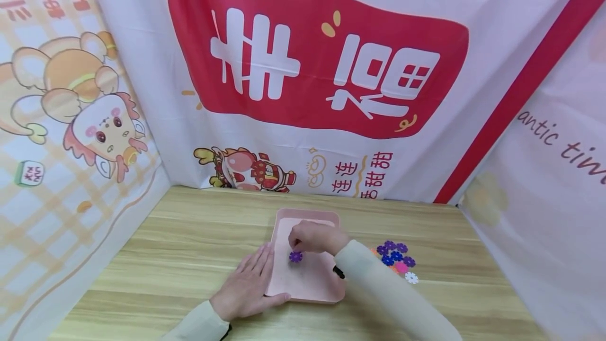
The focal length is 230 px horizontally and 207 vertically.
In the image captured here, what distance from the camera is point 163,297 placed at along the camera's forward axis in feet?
1.689

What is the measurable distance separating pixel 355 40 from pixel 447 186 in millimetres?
598

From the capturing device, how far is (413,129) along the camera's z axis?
2.090 feet

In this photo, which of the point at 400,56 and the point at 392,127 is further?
the point at 392,127

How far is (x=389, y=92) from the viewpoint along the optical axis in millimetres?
551

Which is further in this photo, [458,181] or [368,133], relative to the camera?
[458,181]

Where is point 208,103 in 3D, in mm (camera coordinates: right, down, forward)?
(-262, -196, 600)

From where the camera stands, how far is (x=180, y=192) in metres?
0.774

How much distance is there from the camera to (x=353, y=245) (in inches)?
16.83

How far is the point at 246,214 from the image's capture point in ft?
2.337

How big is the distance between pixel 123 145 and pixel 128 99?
0.418 feet

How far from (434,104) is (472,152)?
226 mm

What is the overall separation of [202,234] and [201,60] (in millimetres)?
500

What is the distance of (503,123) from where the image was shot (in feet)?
1.978

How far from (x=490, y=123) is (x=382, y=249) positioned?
48.2cm

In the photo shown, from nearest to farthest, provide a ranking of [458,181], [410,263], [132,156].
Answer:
[132,156]
[410,263]
[458,181]

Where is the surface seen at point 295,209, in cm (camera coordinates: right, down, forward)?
(-4.0, 14.1, 72.9)

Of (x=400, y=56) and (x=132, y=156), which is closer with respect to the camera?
(x=400, y=56)

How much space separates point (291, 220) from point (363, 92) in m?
0.447

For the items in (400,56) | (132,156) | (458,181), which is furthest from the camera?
(458,181)

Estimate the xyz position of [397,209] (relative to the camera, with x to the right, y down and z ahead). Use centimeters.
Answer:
(30.5, 15.0, 77.8)

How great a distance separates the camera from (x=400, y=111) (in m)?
0.595

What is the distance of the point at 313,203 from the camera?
2.525ft
